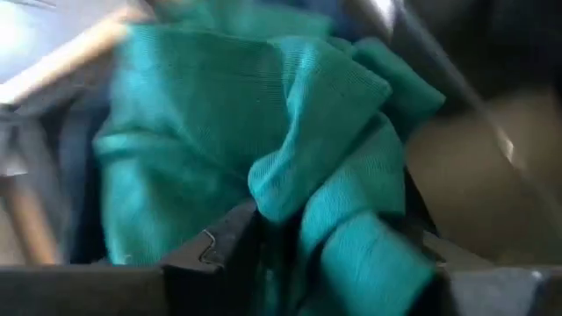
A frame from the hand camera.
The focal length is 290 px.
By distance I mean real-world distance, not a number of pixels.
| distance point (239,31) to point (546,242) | 198 mm |
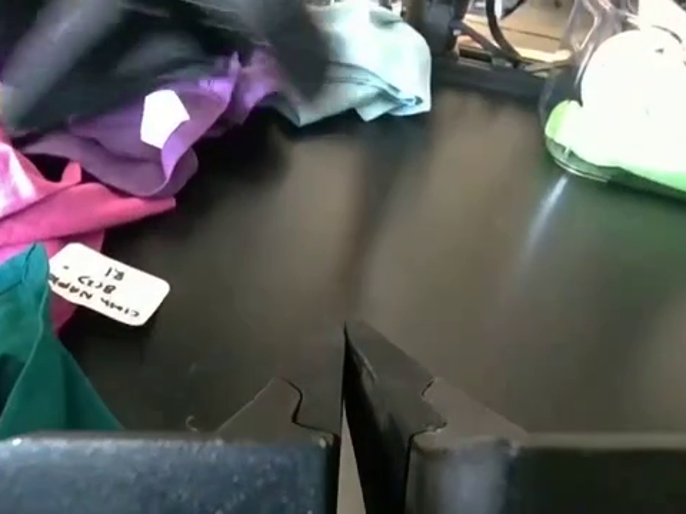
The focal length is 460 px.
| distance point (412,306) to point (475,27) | 392 mm |
